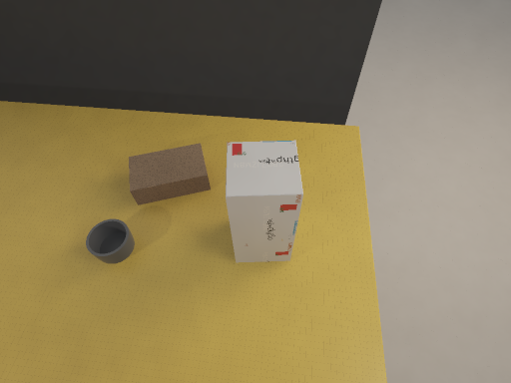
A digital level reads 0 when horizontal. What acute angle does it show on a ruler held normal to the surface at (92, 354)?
Roughly 90°

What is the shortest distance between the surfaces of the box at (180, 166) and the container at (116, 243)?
Roughly 5.8 centimetres

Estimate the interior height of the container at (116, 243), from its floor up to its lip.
Roughly 3.9 centimetres

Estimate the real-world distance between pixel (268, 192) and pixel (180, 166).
Roughly 29.6 centimetres

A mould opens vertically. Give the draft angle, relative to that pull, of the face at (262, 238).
Roughly 0°

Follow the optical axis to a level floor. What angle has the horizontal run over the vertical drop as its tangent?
Roughly 35°

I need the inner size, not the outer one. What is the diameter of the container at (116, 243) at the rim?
Roughly 6.4 centimetres

